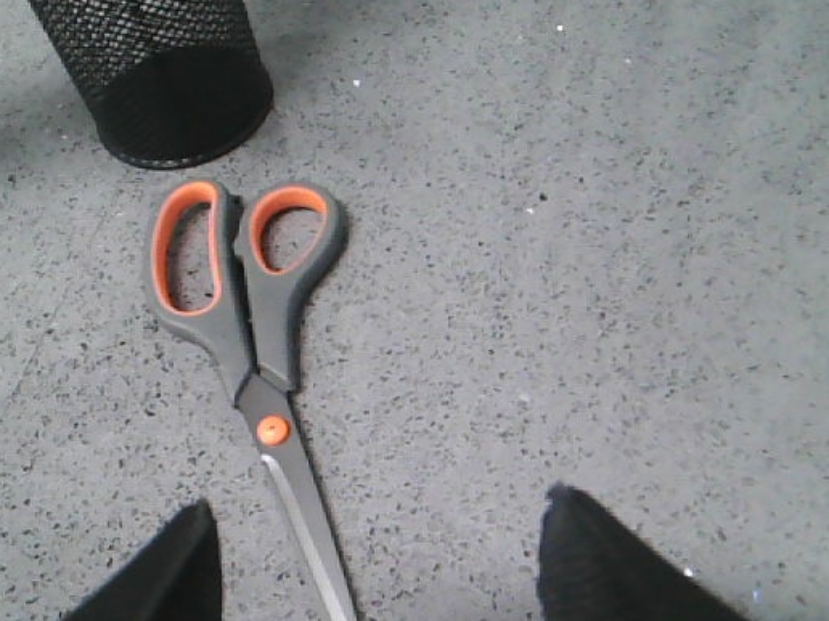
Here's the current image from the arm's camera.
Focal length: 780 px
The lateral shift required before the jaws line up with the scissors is 1.9 in to the left.
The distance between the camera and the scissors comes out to 11.2 in.
